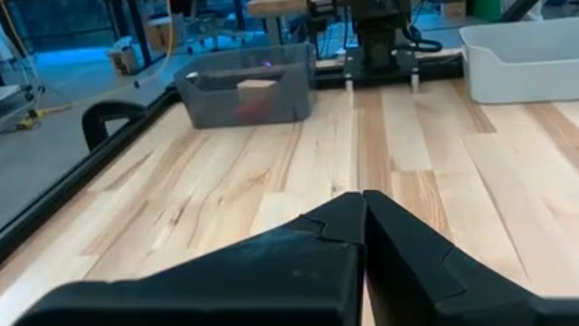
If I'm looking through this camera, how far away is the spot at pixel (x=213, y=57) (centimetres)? 75.1 cm
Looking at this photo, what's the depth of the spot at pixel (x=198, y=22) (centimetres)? 445.1 cm
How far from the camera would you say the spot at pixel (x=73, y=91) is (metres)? 4.117 m
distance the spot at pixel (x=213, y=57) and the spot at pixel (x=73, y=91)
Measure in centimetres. 385.7 cm
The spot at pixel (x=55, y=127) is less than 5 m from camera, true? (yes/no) Yes
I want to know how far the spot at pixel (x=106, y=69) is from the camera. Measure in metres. 4.711 m
